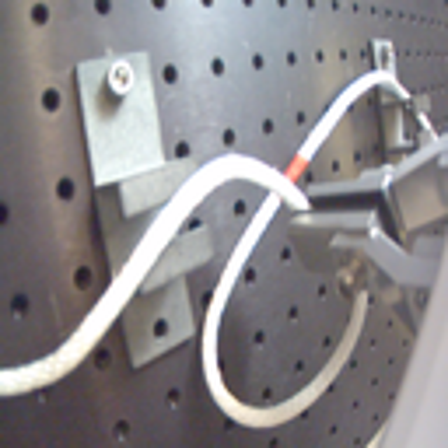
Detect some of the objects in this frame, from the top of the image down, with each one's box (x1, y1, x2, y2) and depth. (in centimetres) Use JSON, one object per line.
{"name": "gray metal bracket", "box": [371, 38, 430, 161], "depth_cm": 24.3}
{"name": "gray metal bracket", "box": [77, 52, 214, 368], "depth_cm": 13.2}
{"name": "silver screw", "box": [108, 60, 133, 98], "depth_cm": 12.6}

